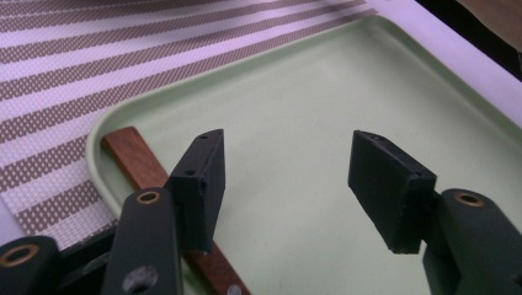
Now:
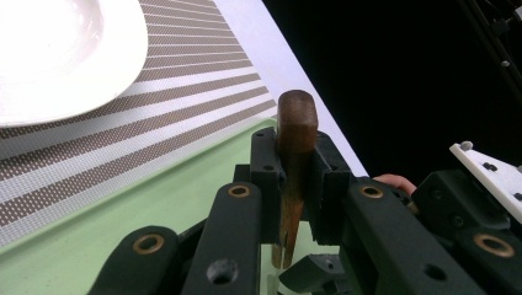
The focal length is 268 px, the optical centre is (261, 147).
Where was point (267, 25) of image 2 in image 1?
out of view
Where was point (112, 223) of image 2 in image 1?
[270, 78]
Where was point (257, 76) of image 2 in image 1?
out of view
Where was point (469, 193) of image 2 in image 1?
out of view
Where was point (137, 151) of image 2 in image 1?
[271, 39]
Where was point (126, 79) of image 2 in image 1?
out of view
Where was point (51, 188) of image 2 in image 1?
[222, 56]
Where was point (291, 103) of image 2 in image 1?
moved
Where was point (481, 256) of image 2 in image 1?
on the gripper
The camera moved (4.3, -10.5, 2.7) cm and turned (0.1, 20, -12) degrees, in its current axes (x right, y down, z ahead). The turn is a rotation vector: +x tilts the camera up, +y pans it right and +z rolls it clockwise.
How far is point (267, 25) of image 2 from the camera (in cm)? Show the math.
Same point in image 1: out of view, so can't triangulate
Estimated depth ≈ 50.4 cm
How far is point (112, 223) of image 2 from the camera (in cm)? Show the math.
Same point in image 1: (270, 78)
Lens distortion: small
Corrected for the turn = (270, 78) rotated by (-0.1, -20, 12) degrees = (189, 69)
Parallax in y = 69 - 223 = -154 px
Pixels from centre = 69 - 147 = -78 px
Depth = (focal length * move down - pixels from centre * move ahead) / parallax = (268 * (-10.5) - (-78) * 2.7) / (-154) = (-2814 - (-210.6)) / (-154) = -2603.4 / (-154) = 16.9 cm
